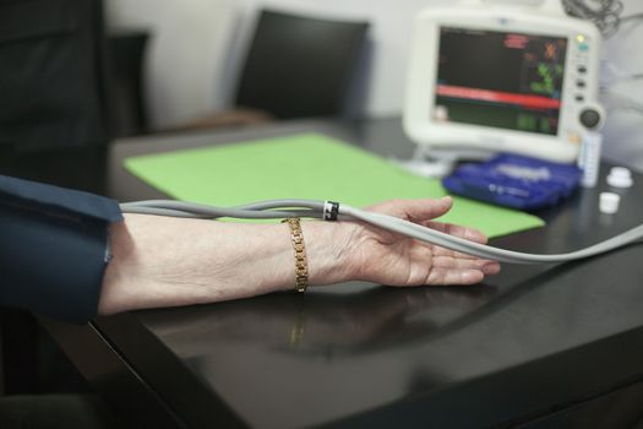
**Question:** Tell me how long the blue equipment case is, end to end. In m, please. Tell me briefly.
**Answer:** The estimate for the length of the blue equipment case is 0.17 m.

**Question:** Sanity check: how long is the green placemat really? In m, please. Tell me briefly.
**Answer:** The maximum extent of the green placemat is roughly 0.54 m.

